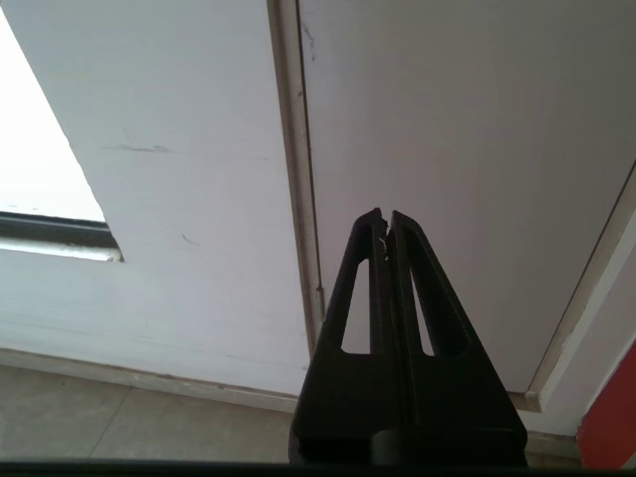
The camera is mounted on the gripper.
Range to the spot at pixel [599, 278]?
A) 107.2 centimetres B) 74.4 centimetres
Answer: B
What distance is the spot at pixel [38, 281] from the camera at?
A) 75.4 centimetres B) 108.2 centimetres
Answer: B
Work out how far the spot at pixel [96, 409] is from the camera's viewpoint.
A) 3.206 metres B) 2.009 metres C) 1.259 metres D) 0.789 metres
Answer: C
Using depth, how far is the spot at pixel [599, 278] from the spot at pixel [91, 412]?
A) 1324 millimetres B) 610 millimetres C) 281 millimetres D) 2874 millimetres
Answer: A
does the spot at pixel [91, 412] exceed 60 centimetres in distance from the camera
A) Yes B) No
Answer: A
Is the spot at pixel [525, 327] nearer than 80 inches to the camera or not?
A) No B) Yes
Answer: B
